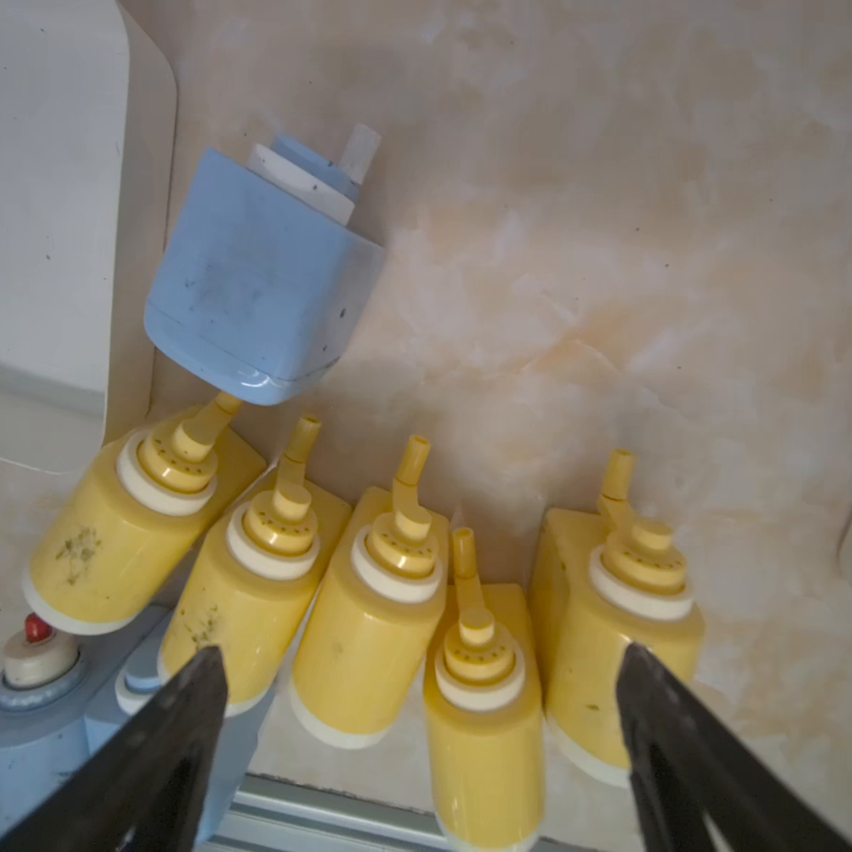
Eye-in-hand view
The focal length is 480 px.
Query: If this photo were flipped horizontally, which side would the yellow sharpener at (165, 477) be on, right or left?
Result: right
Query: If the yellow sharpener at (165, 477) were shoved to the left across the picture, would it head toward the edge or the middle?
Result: the edge
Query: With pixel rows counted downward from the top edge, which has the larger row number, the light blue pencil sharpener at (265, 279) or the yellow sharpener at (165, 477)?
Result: the yellow sharpener
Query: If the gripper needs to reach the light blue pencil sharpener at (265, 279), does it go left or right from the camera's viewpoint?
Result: left
